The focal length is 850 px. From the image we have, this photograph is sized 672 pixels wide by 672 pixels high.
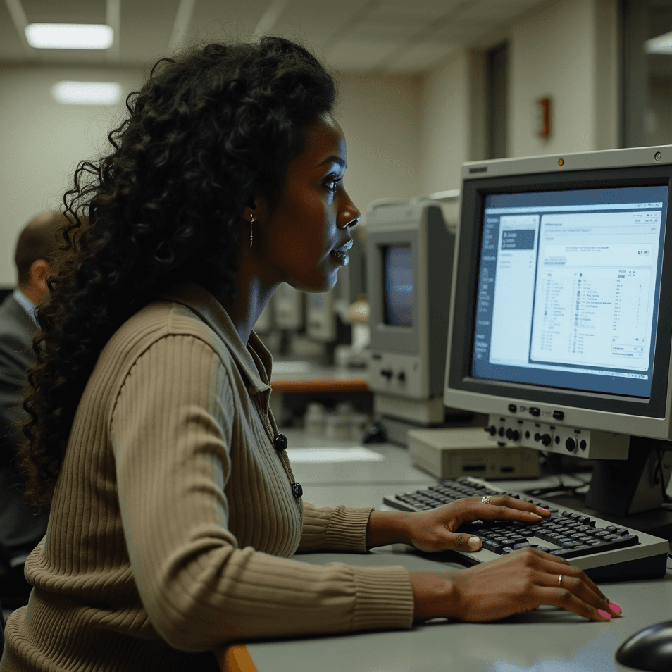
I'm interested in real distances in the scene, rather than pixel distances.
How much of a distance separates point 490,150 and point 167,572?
617 cm

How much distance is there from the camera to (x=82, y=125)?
22.7 feet

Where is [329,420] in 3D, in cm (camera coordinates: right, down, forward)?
(-2, 23, 229)

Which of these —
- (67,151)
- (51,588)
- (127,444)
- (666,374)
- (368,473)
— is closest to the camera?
(127,444)

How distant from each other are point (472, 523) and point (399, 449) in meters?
0.95

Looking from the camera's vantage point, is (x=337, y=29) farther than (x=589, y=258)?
Yes

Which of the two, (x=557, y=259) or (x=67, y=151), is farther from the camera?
(x=67, y=151)

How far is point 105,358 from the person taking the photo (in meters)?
0.88

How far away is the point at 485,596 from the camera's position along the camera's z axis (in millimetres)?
836

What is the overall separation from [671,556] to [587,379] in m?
0.26

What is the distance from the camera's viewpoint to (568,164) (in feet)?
4.01

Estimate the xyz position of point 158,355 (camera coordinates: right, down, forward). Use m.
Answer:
(-0.17, 0.02, 0.81)

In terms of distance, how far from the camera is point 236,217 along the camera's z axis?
3.03 ft

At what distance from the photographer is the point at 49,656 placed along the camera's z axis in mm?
917

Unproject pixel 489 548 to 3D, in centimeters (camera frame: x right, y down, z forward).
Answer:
(18, 25, 101)

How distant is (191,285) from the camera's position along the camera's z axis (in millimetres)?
939

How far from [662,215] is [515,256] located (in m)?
0.26

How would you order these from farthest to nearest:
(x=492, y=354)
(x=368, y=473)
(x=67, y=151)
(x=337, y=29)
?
1. (x=67, y=151)
2. (x=337, y=29)
3. (x=368, y=473)
4. (x=492, y=354)

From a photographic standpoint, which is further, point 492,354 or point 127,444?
point 492,354

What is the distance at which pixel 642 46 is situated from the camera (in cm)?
477

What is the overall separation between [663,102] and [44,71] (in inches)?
191

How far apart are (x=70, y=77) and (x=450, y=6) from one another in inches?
131

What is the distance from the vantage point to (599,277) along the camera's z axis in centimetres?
117
